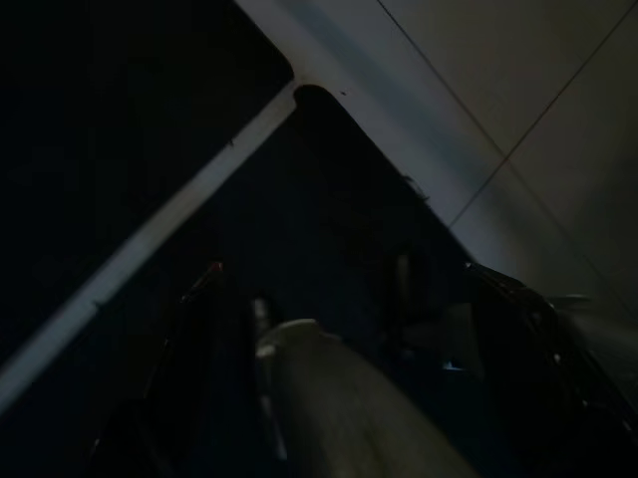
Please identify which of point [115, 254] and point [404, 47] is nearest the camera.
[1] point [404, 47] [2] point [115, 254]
2
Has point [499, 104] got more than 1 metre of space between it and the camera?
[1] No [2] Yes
1
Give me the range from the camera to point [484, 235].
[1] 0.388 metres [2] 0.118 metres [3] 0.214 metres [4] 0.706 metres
4
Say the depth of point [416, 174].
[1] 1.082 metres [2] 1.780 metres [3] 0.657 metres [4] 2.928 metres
3
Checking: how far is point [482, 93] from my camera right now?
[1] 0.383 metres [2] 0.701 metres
2
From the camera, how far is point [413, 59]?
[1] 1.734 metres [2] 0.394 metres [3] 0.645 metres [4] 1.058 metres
3
